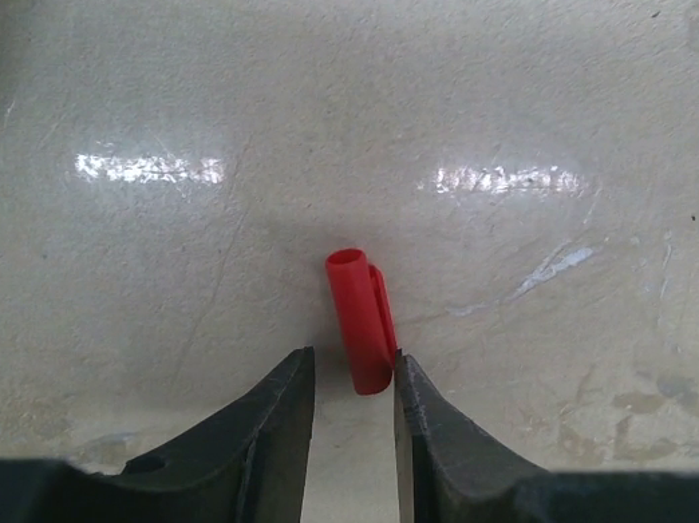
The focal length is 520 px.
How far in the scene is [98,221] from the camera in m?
0.14

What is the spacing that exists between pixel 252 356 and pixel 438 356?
0.06m

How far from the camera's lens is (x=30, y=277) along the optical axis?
0.14 m

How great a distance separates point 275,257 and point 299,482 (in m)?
0.06

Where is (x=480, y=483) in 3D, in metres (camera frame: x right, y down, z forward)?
(0.017, 0.030, 0.068)

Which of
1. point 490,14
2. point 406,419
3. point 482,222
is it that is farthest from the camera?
point 482,222

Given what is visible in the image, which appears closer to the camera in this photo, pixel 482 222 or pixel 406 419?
pixel 406 419

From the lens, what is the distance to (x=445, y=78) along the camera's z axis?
12.6cm

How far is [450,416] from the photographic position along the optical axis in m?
0.10

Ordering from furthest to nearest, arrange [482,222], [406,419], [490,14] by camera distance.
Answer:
1. [482,222]
2. [490,14]
3. [406,419]

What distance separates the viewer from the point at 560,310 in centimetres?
15.5

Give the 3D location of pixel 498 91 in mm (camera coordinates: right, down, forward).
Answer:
(37, -42, 128)

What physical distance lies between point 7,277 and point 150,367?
4.3 centimetres

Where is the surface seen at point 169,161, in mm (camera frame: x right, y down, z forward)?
(-44, -24, 131)

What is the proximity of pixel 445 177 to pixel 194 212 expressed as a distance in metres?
0.07

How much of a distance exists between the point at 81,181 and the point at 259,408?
74 mm

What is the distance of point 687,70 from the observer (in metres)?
0.13

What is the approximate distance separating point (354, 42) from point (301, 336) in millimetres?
80

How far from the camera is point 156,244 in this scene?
13.9cm

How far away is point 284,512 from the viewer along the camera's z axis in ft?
0.36

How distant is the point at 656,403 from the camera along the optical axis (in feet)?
0.56

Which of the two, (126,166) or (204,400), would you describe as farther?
(204,400)
